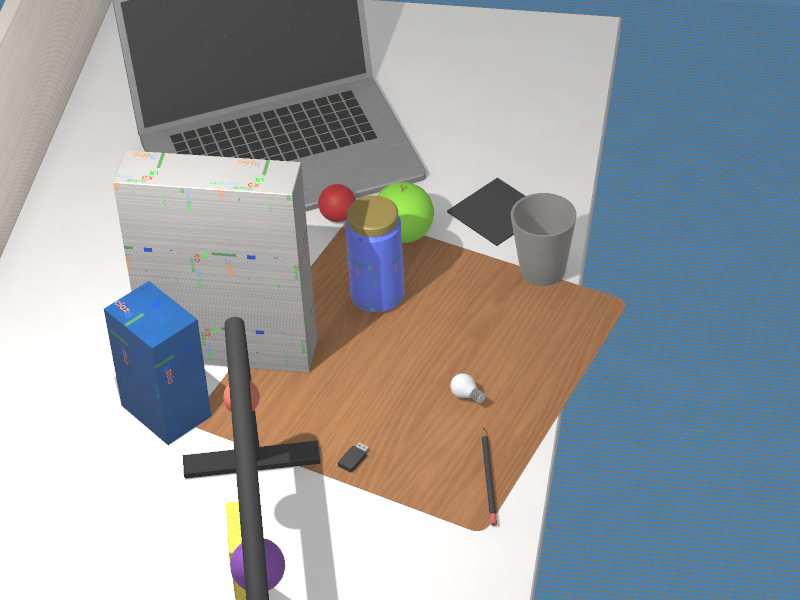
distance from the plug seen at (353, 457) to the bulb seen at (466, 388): 16cm
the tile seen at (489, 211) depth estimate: 286cm
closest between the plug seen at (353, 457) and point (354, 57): The plug seen at (353, 457)
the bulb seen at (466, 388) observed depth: 260cm
